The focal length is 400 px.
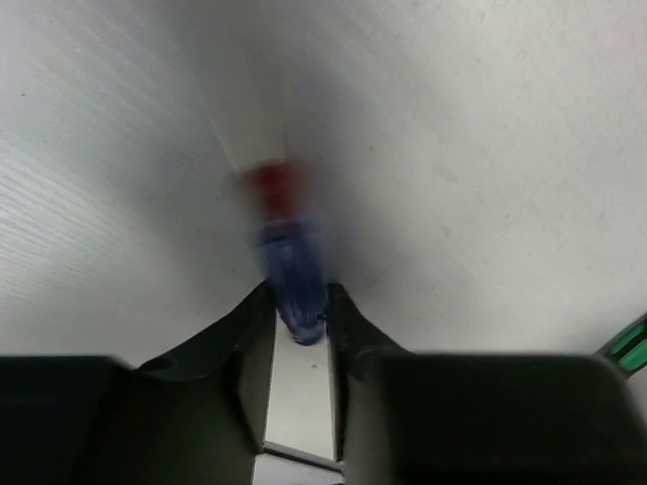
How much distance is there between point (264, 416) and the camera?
12.3cm

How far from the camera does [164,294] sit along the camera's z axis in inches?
5.99

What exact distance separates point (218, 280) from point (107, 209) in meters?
0.04

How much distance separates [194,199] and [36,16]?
5.5cm

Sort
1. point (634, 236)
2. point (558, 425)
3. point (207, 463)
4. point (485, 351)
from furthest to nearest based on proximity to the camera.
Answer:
point (485, 351) > point (634, 236) > point (207, 463) > point (558, 425)

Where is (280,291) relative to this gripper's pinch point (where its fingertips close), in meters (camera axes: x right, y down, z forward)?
(-0.007, -0.001, -0.014)

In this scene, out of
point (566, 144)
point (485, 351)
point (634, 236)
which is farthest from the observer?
point (485, 351)

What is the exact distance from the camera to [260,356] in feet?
0.37

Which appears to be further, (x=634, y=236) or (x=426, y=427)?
(x=634, y=236)

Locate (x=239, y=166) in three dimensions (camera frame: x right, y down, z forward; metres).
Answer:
(-0.021, -0.022, 0.111)

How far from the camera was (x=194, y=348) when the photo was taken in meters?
0.08

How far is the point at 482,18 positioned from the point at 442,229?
6.3cm

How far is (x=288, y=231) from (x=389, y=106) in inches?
1.83

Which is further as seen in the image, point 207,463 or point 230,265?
point 230,265

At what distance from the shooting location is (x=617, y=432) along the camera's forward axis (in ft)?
0.10

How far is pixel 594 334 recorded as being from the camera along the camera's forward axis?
0.18m

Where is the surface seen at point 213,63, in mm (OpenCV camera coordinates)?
(-23, -42, 91)

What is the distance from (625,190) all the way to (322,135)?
9.4cm

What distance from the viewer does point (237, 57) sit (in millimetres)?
90

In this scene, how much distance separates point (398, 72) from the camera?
0.09 m

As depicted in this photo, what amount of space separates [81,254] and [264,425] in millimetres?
85

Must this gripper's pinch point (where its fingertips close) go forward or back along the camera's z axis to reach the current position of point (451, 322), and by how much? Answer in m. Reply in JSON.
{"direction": "forward", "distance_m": 0.020}

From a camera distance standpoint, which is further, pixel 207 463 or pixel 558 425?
pixel 207 463

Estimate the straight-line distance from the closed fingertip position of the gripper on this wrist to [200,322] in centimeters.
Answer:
4.9

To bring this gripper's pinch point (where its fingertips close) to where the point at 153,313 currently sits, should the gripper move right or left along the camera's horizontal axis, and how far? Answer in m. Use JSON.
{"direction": "left", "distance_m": 0.061}

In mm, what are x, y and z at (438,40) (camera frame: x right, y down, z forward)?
(27, -46, 88)

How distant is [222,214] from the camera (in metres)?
0.12
